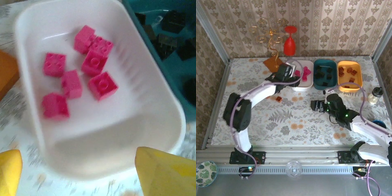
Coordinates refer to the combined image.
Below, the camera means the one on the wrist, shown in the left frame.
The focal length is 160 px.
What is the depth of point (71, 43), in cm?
27.6
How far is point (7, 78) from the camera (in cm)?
23.2
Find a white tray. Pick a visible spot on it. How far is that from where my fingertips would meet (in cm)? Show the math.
Where the fingertips would meet: at (78, 156), depth ≈ 9.4 cm
White tray: at (127, 123), depth ≈ 23.2 cm
Forward = object depth − fingertip depth = 23.2 − 9.4 = 13.8 cm
Right of the fingertips ≈ 7.4 cm
Down from the fingertips ≈ 0.2 cm
Total distance = √(forward² + right² + down²) = √(13.8² + 7.4² + 0.2²) = 15.7 cm
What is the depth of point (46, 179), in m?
0.20
